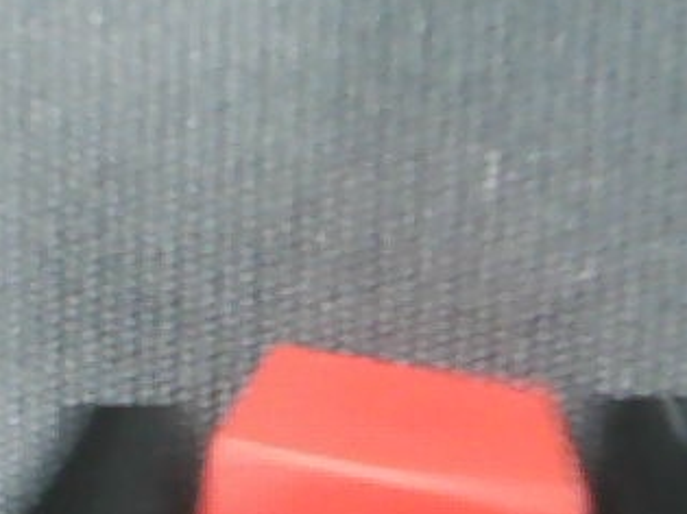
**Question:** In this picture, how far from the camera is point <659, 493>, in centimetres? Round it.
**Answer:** 10 centimetres.

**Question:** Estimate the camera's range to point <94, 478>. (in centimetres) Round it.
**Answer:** 10 centimetres.

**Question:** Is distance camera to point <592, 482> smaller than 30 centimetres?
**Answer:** Yes.

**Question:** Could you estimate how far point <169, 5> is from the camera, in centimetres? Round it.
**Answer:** 13 centimetres.

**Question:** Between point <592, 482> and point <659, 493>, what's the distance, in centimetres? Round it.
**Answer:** 1 centimetre.

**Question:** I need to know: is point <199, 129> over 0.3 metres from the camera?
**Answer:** No.

